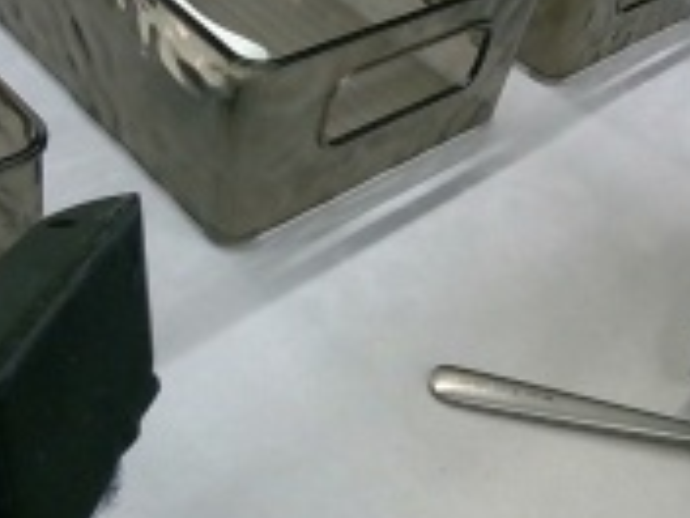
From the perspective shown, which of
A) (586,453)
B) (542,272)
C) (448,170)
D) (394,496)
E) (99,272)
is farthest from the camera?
(448,170)

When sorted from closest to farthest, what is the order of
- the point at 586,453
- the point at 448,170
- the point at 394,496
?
the point at 394,496 → the point at 586,453 → the point at 448,170

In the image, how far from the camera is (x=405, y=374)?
0.27 metres

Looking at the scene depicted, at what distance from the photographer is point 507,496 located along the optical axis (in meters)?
0.25

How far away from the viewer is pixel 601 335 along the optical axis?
0.29 metres

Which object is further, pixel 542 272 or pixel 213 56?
pixel 542 272

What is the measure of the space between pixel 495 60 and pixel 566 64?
0.08m

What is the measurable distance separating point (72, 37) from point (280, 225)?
10.2 cm

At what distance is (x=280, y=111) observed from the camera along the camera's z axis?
25.6 cm

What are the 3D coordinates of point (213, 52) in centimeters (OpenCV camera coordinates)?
(-3.8, -6.0, 24.3)

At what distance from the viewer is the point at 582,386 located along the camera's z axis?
278mm

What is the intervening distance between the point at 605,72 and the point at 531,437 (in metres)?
0.23

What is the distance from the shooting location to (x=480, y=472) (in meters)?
0.25

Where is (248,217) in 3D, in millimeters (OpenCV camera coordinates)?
(-32, -14, 285)

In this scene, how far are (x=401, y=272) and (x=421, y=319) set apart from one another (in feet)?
0.07

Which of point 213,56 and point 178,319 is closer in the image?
point 213,56

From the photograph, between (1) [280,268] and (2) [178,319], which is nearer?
(2) [178,319]

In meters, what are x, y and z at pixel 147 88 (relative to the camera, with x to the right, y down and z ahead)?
(-0.065, -0.057, 0.281)

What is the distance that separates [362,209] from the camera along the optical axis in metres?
0.32

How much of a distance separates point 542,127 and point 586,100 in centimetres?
3.8

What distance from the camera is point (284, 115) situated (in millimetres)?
258

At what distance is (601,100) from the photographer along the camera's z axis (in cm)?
39.9
